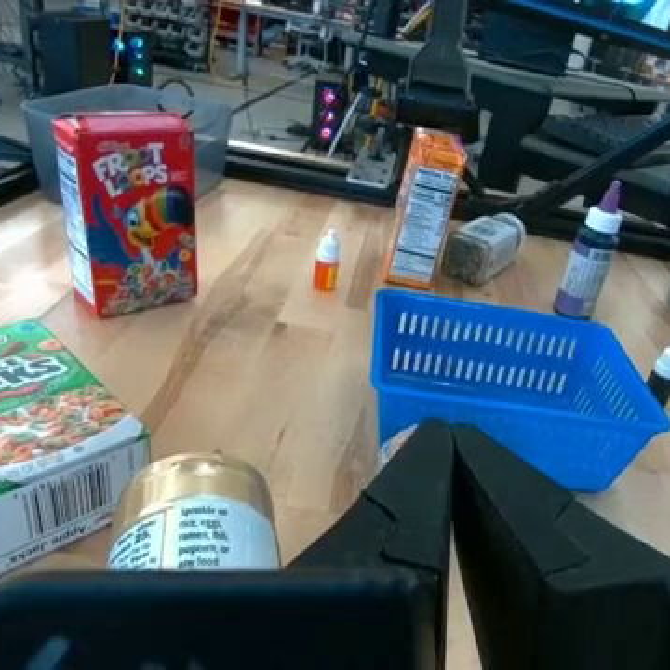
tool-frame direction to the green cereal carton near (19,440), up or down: down
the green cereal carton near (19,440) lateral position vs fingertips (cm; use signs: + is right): -17.1
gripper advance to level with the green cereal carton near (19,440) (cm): 12.9
